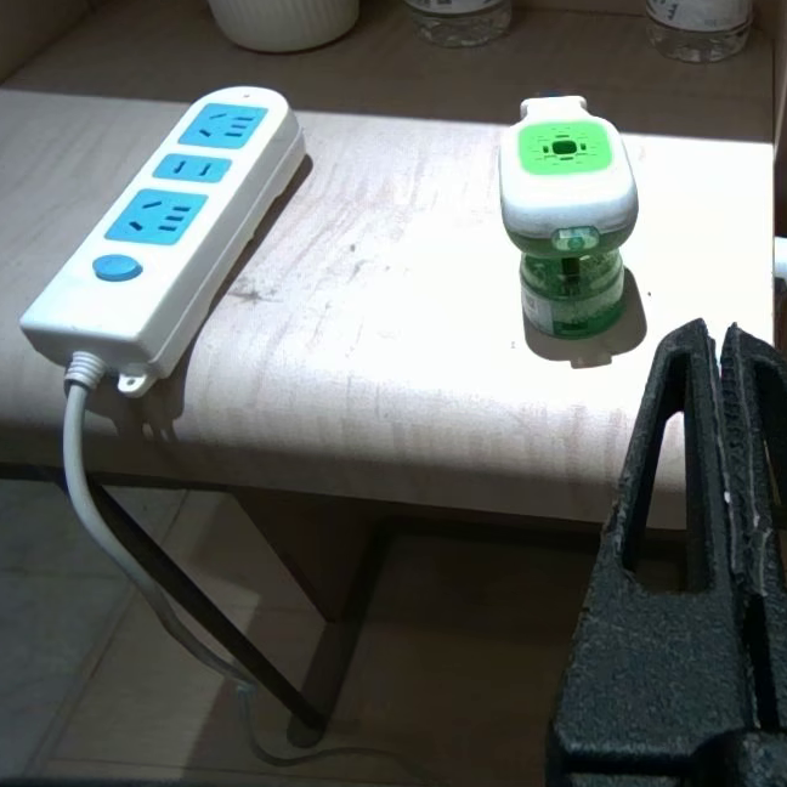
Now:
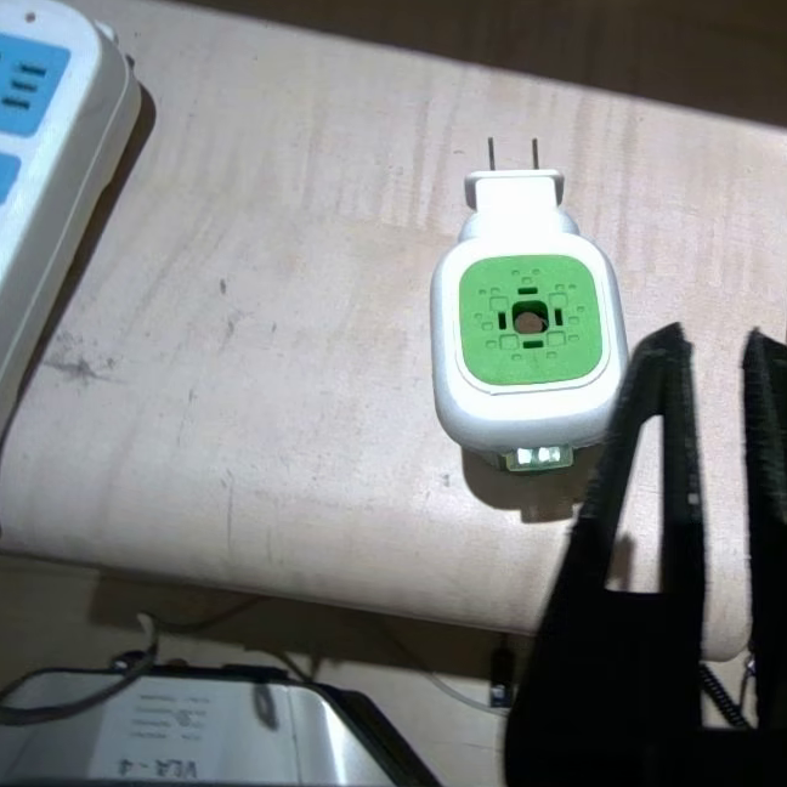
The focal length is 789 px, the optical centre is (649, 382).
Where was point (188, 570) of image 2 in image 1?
[316, 428]
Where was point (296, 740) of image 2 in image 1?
out of view
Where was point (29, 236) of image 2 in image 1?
[233, 202]
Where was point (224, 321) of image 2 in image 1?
[352, 266]
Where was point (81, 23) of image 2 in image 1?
[277, 97]
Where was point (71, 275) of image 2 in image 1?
[250, 248]
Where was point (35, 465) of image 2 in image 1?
[215, 352]
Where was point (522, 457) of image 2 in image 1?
[563, 237]
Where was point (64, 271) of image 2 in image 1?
[248, 237]
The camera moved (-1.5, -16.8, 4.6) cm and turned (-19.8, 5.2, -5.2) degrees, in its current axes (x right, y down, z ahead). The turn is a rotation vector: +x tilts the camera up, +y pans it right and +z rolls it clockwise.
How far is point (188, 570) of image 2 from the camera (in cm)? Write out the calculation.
Match in image 1: (316, 428)
Lens distortion: small
Without the rotation = (316, 428) rotated by (19.8, -5.2, 5.2) degrees = (218, 107)
Parallax in y = 107 - 570 = -463 px
Pixels from centre = 107 - 382 = -275 px
Depth = (focal length * move down - pixels from centre * move ahead) / parallax = (789 * (-16.8) - (-275) * 4.6) / (-463) = (-13255.2 - (-1265)) / (-463) = -11990.2 / (-463) = 25.9 cm
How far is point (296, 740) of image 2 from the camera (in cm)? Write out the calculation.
Match in image 1: out of view, so can't triangulate
Estimated depth: about 60.2 cm
